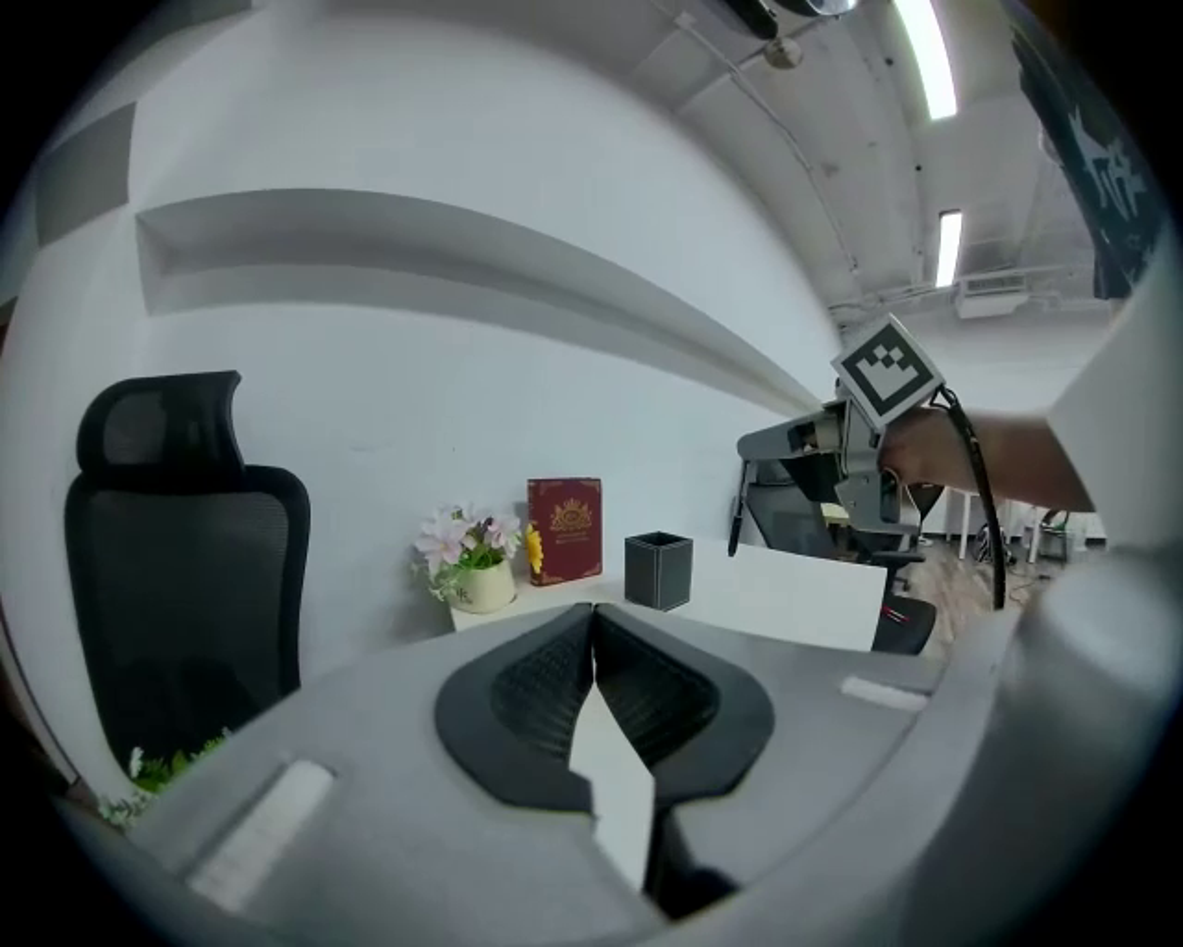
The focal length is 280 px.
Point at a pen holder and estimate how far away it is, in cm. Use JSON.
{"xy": [657, 566], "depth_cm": 42.6}
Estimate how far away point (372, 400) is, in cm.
43.7
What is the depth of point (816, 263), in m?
2.167
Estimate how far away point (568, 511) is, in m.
0.583
